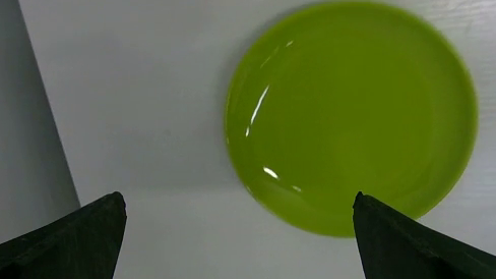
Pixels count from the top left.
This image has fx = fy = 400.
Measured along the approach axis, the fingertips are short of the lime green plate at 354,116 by 0.096 m.
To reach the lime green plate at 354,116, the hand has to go right.
